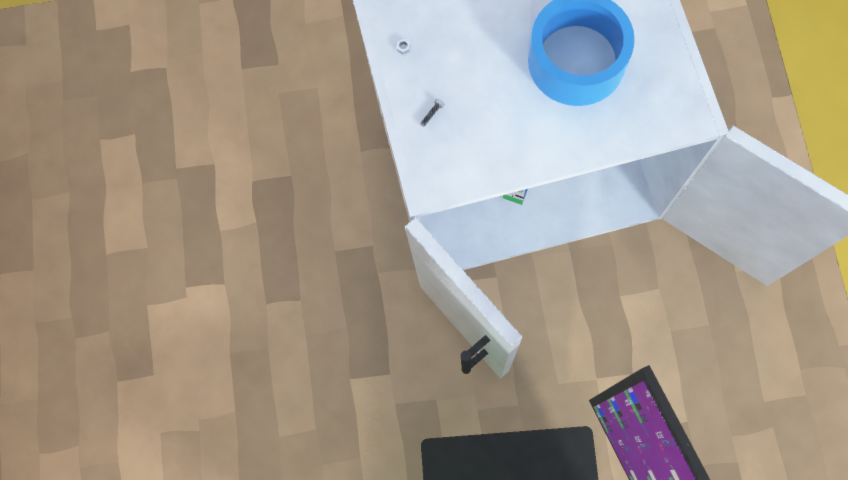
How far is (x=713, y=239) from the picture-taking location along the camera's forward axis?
1.09 meters

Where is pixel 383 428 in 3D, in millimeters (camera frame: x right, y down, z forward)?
(-50, 231, 1092)

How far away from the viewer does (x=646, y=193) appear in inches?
44.92

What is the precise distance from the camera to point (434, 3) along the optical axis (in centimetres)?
90.7

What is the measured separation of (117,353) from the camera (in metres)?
1.13

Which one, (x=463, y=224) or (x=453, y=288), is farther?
(x=463, y=224)

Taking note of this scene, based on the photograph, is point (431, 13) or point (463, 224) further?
point (463, 224)

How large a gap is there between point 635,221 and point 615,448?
0.31 m

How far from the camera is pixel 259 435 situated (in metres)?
1.10

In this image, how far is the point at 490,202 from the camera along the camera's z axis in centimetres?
114.8

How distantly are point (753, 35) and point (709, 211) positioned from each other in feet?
1.04

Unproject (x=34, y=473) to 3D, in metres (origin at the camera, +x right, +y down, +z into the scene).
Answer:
(-0.479, 0.287, 1.099)

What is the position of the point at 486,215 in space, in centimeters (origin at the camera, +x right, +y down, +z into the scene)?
(8.0, -3.1, 114.4)

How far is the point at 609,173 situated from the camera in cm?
115.0

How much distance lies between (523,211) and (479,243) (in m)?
0.07

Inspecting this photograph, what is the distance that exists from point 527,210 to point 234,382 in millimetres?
428

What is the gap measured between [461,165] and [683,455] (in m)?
0.34

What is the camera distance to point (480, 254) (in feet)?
3.71

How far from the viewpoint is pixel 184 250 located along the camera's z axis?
116.2cm

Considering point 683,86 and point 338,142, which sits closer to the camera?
point 683,86

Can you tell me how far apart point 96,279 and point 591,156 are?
0.67 metres
